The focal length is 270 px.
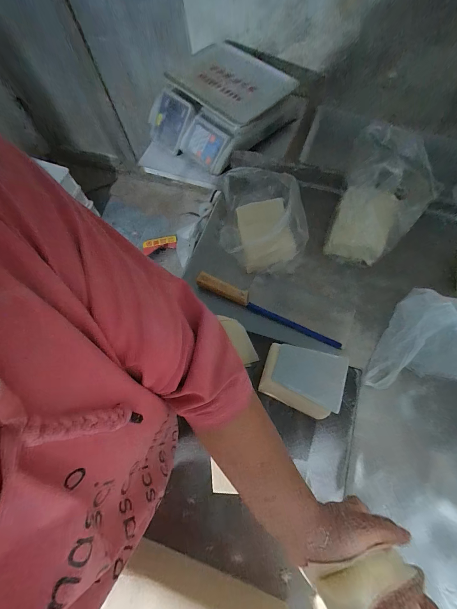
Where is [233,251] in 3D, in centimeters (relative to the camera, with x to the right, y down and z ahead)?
(1.0, -11.0, 55.3)

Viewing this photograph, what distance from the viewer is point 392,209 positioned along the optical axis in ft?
1.591

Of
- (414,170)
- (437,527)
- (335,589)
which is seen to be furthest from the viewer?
(414,170)

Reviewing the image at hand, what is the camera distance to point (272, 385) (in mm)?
413

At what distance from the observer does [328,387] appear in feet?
1.329

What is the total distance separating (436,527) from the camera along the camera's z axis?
40.8 cm

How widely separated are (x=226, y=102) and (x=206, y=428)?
85.2cm

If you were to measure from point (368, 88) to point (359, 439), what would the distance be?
980mm

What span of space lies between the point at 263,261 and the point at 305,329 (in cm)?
16.6

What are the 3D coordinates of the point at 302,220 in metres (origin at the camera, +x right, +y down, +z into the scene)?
(0.142, -0.161, 0.509)

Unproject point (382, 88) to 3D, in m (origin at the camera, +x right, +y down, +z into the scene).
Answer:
(0.470, -0.656, 0.806)

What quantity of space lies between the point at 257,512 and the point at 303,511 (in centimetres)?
4.5

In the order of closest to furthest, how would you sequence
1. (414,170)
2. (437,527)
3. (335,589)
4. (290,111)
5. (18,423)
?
(18,423)
(335,589)
(437,527)
(414,170)
(290,111)

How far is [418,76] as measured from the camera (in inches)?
29.89

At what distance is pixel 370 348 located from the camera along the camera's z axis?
0.508 meters

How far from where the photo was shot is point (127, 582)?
12.91 inches

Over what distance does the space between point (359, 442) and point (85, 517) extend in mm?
430

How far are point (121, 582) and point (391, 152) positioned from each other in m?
0.753

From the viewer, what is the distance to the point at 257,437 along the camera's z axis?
27.4 cm

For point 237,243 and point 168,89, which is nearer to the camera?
point 237,243

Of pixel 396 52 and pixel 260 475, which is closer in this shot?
pixel 260 475

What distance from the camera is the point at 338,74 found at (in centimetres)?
79.3

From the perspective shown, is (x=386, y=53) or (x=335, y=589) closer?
(x=335, y=589)
